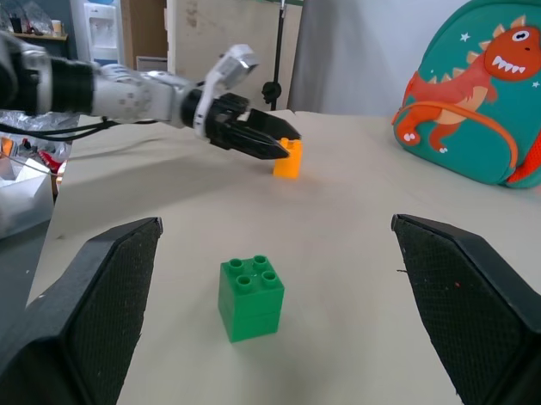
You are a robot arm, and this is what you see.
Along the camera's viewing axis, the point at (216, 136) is 39.6 centimeters out.
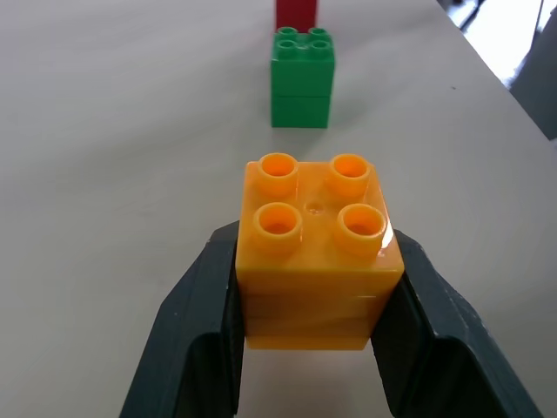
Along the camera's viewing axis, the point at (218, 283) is 6.6 centimeters out.
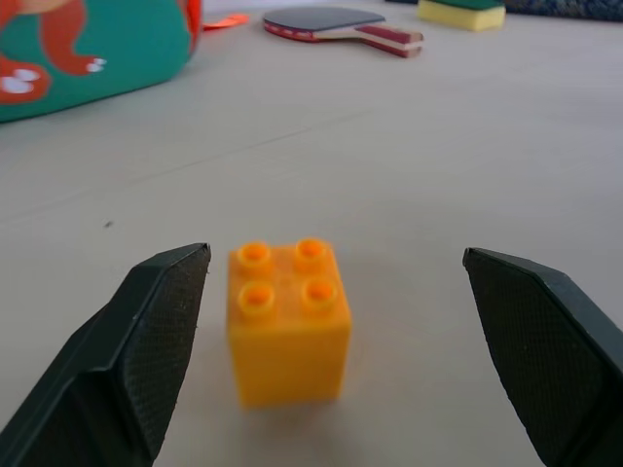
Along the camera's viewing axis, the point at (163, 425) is 6.9 centimeters out.
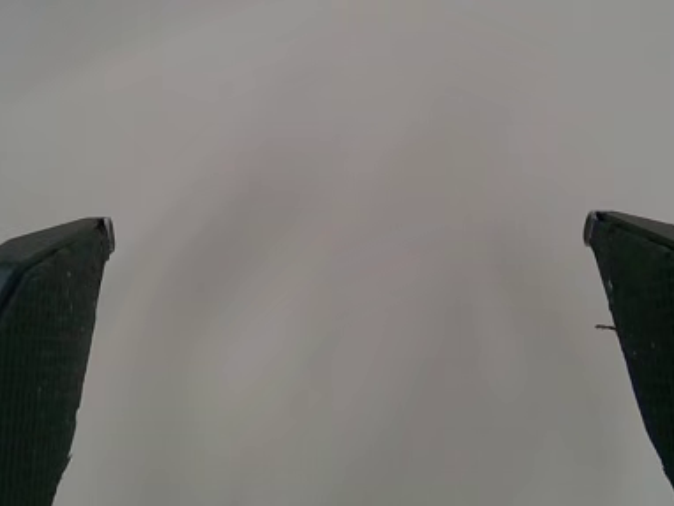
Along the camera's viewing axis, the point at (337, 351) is 15.5 centimeters out.
